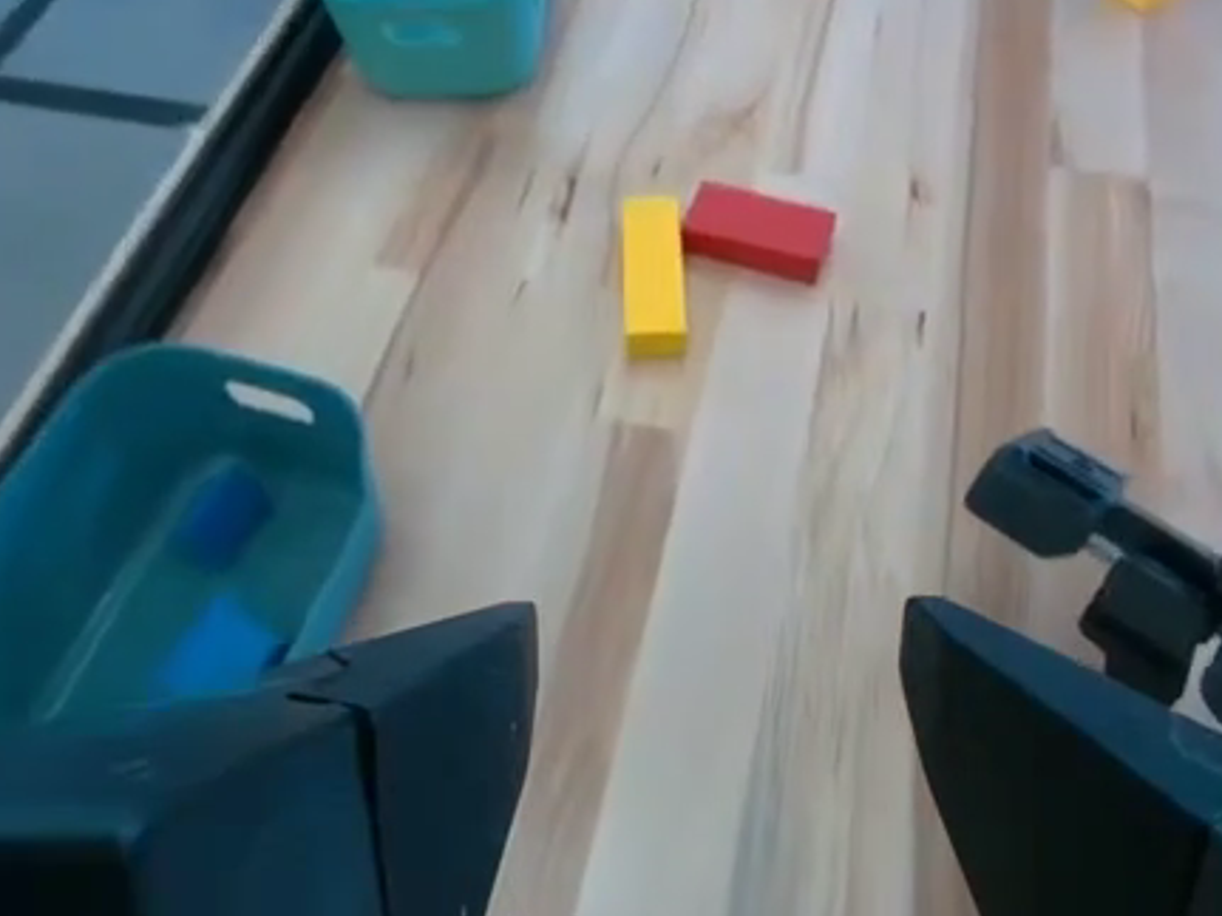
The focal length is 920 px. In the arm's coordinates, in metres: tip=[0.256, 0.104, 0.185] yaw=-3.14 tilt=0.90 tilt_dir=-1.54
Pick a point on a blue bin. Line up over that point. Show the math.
Blue bin: at (114, 577)
Spot straight below the gripper: (691, 888)
Gap right in the image ≈ -0.199 m
Gap up in the image ≈ 0.099 m
Image right, in the arm's axes = (cos(yaw), sin(yaw)) = (cos(-3.14), sin(-3.14)) = (-1.000, -0.002)
Image up, in the arm's axes = (-sin(yaw), cos(yaw)) = (0.002, -1.000)
Move = gap right × image right + gap up × image up = -0.199 × (-1.000, -0.002) + 0.099 × (0.002, -1.000) = (0.199, -0.099) m
New position = tip + move = (0.256, 0.104) + (0.199, -0.099) = (0.455, 0.005) m
Distance to move = √(0.199² + (-0.099)²) = 0.222 m
Lined up before the move (within 0.02 m)? 0.222 ≥ 0.02, so no
